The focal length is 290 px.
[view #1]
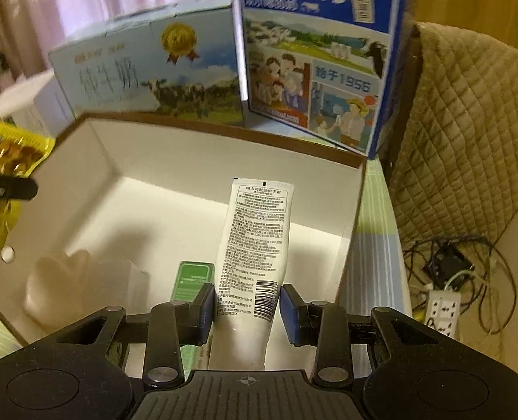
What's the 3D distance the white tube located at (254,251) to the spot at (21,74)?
A string stretched from the white tube located at (254,251) to the spot at (21,74) would measure 77.0 inches.
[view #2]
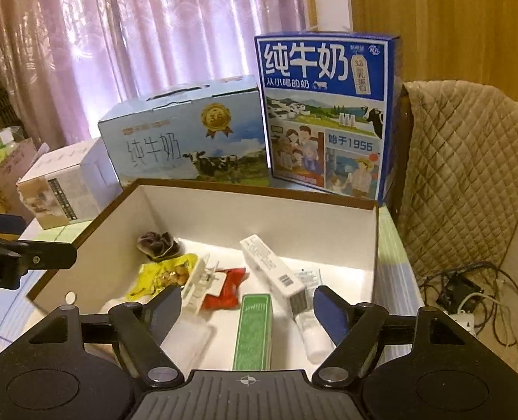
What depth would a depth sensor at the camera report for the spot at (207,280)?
The camera depth at the spot at (207,280) is 13.8 inches.
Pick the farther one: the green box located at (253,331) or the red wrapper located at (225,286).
When the green box located at (253,331) and the red wrapper located at (225,286) are compared by camera distance, the farther is the red wrapper.
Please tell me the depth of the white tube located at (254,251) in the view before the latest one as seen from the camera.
Judging by eye, the white tube located at (254,251) in the view before the latest one is 5.9 inches from the camera.
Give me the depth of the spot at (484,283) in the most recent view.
The spot at (484,283) in the most recent view sits 25.0 inches from the camera.
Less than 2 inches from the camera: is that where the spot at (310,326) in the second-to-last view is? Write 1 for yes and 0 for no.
0
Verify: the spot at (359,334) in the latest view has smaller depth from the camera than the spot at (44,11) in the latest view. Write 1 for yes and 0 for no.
1
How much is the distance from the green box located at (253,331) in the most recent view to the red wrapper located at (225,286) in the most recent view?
The distance of the green box located at (253,331) in the most recent view from the red wrapper located at (225,286) in the most recent view is about 4.0 inches.
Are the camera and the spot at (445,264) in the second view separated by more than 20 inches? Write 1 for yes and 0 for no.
1
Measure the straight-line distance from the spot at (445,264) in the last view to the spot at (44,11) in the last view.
The direct distance between the spot at (445,264) in the last view and the spot at (44,11) in the last view works out to 81.9 inches.
